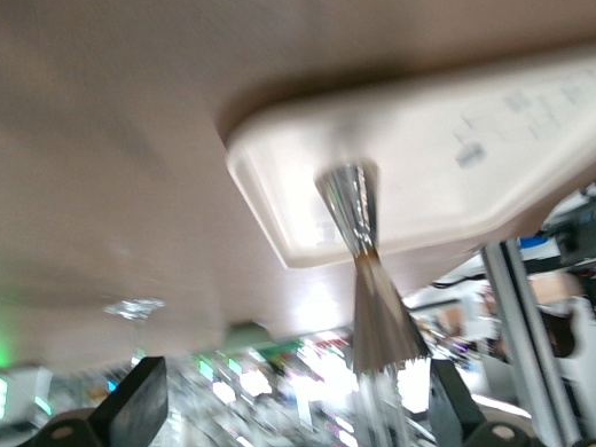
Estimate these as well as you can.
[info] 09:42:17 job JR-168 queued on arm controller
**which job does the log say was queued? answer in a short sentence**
the log says job JR-168 was queued.

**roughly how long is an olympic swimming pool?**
50 metres

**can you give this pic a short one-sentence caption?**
a gripper's view of a shiny jigger by a pale tray, with a blurry, brightly lit room behind.

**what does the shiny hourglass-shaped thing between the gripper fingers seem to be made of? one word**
metal

**How far from the spot at pixel 266,63 is the spot at pixel 432,84? Use a full sentence.**
The vector from the spot at pixel 432,84 to the spot at pixel 266,63 has a length of 7.1 cm.

**Checking: how far is the spot at 361,282 from my camera right now? Use a full sentence.**
From the lens, the spot at 361,282 is about 24.3 cm away.

**Could you tell me how far apart the spot at pixel 217,289 and the spot at 361,282 really are? Use a full sentence.**
distance from the spot at pixel 217,289 to the spot at 361,282 is roughly 36.2 cm

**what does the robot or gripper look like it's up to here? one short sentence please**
it seems to be moving a shiny double-cone cup to or from a white tray.

